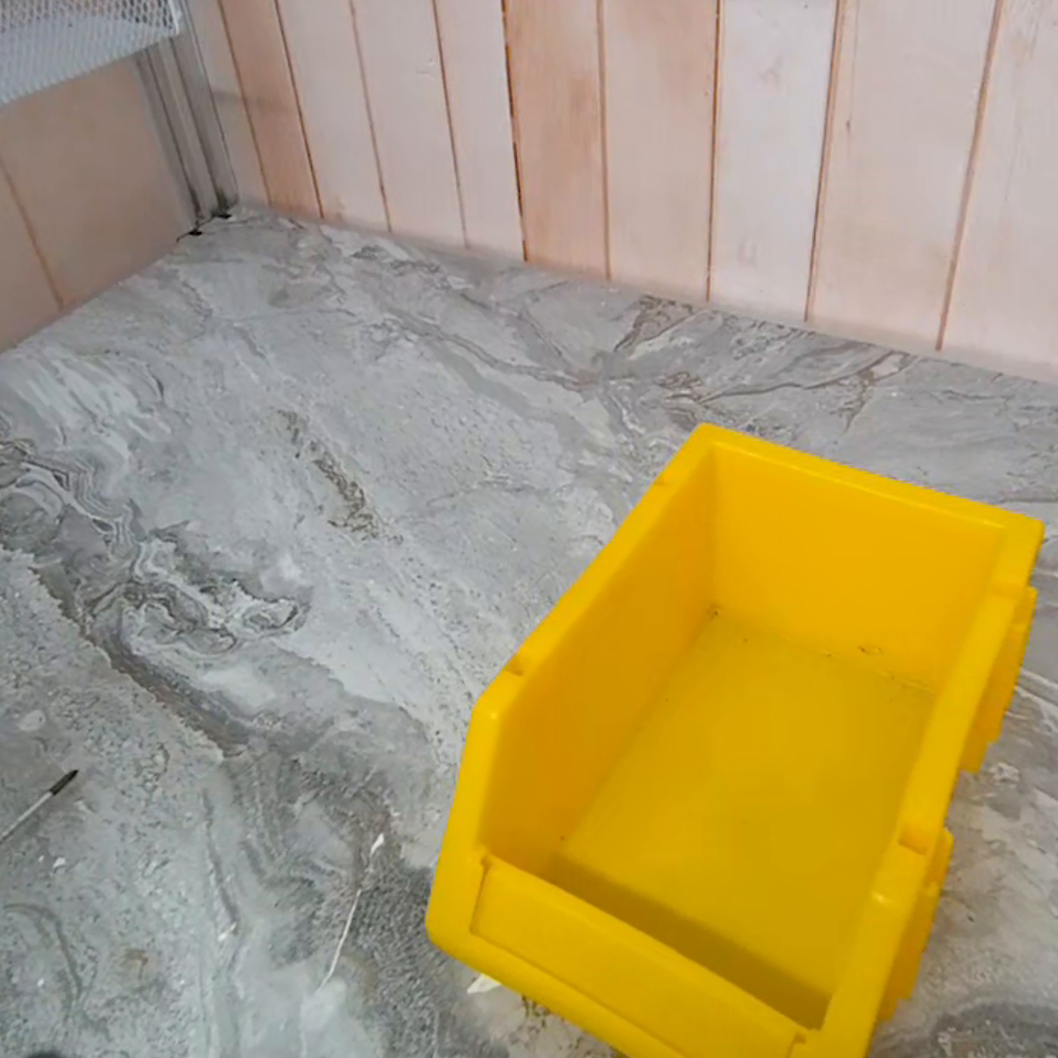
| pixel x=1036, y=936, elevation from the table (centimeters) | 0.0 |
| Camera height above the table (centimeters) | 29.2 |
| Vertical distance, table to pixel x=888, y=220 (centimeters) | 4.4 |
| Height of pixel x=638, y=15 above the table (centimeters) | 13.1 |
